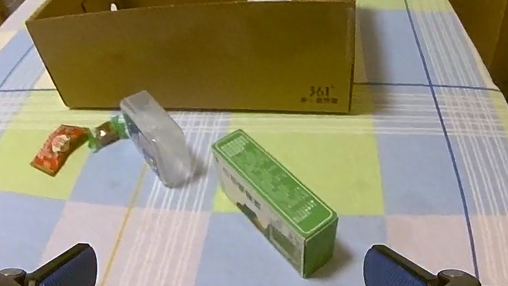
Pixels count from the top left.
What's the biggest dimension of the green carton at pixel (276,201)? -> Around 128mm
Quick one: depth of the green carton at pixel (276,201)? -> Around 284mm
